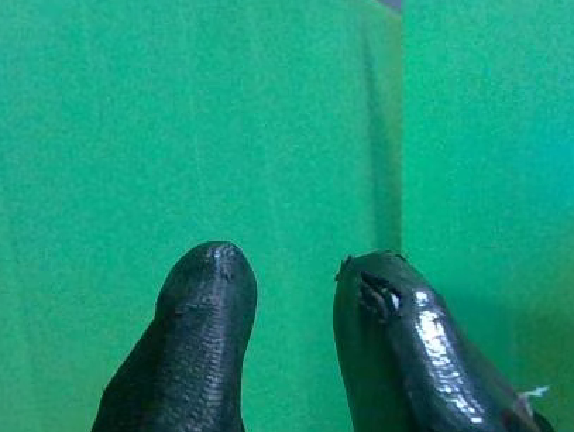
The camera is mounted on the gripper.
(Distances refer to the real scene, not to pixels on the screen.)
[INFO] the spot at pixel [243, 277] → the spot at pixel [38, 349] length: 14.4 cm
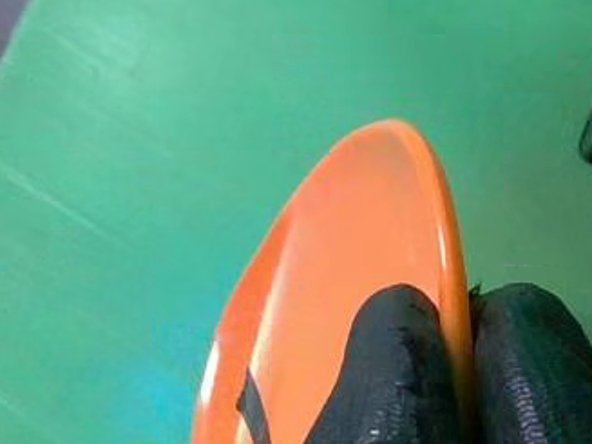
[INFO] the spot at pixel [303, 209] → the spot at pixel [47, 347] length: 29.0 cm
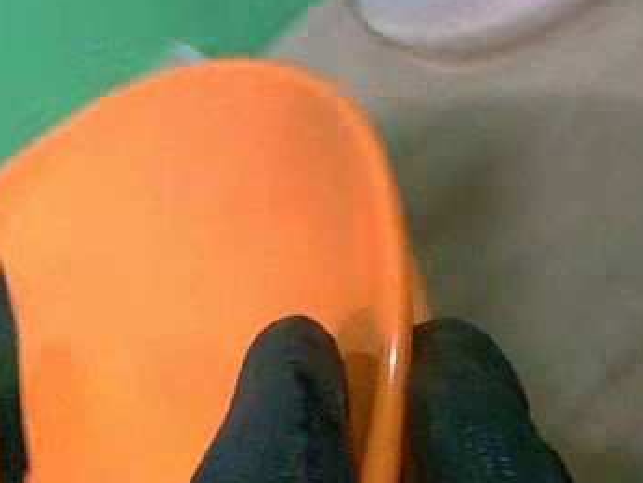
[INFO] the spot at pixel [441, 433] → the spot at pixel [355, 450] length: 1.1 cm
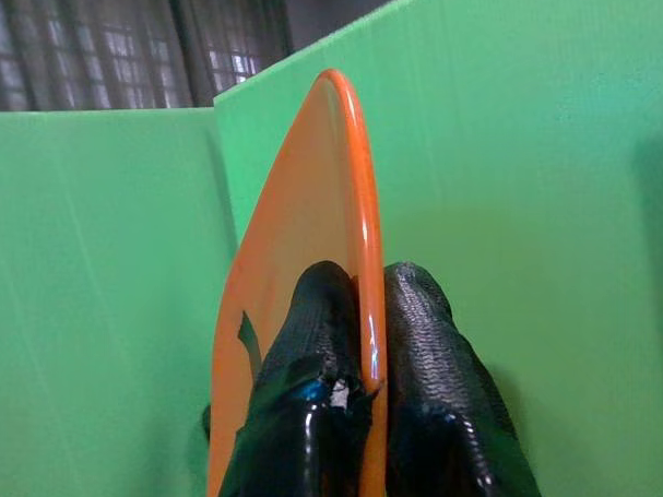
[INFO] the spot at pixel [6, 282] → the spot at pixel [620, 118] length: 47.6 cm
